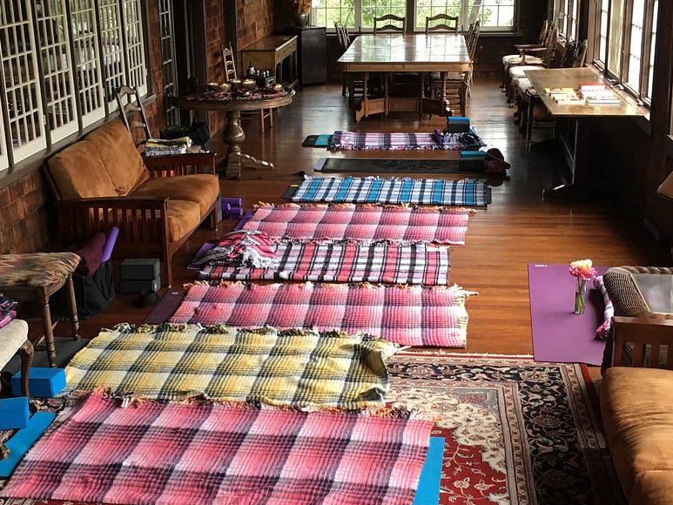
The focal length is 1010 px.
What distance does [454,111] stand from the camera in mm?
12525

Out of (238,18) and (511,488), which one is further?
(238,18)

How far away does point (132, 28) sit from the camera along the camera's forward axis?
27.5ft

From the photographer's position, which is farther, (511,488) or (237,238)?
(237,238)

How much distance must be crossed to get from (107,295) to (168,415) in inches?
67.8

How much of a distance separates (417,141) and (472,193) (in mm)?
2372

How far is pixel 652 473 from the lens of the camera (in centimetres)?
308

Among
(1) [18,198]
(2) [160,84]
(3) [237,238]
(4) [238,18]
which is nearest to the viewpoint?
(1) [18,198]

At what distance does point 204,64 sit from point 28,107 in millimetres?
4727

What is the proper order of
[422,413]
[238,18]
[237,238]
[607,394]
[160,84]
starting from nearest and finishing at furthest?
[607,394]
[422,413]
[237,238]
[160,84]
[238,18]

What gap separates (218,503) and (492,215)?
4.60m

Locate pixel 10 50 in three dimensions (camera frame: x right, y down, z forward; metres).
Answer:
(-1.92, -1.19, 5.90)

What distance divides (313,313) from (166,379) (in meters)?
1.17

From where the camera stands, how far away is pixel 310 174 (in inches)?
362

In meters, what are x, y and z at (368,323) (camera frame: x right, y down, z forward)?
(0.17, 0.39, 5.50)

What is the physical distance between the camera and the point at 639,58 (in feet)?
28.4

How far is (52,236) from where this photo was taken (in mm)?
6379

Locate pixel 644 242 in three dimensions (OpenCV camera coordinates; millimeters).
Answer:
(2118, -66, 7106)

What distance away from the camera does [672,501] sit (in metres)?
2.91

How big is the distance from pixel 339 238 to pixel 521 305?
5.59 ft

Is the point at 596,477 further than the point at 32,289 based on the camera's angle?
No

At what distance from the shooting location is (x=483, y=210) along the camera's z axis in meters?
7.96

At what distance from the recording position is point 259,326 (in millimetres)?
5472
